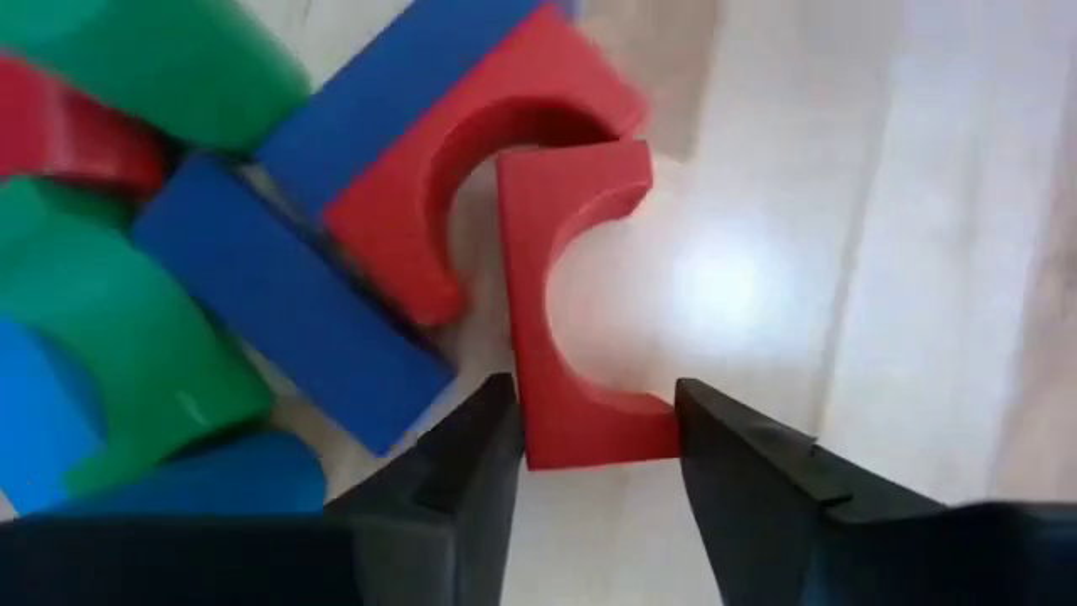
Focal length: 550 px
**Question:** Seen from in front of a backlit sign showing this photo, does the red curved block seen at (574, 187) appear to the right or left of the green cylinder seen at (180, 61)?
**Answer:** right

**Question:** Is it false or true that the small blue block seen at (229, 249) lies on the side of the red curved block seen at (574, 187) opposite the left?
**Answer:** false

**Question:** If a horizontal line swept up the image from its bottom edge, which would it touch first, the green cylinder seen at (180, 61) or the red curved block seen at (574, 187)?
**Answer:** the red curved block

